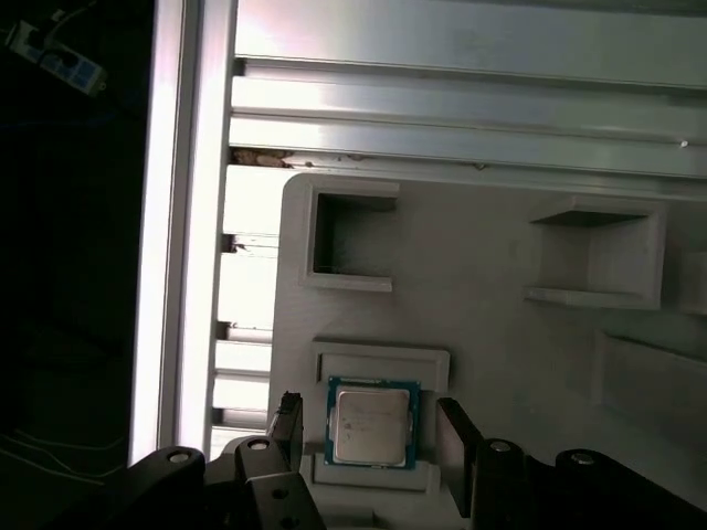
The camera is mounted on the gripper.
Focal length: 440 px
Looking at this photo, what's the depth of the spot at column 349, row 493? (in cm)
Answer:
18.9
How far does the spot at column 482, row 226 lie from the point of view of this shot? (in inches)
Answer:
7.5
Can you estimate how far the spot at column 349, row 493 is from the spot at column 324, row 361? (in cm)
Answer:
6.0
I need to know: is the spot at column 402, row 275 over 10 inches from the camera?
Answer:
No
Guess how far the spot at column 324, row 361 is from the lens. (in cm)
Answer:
18.3
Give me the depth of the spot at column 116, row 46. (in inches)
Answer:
40.9
